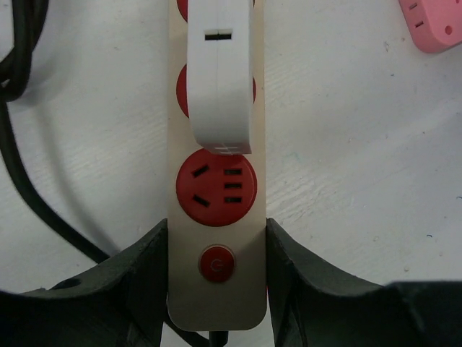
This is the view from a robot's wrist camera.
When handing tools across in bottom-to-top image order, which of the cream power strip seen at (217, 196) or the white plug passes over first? the cream power strip
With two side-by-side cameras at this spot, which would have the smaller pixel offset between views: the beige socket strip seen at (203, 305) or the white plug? the beige socket strip
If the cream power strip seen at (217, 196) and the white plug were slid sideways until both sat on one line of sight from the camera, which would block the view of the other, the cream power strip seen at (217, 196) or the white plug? the white plug
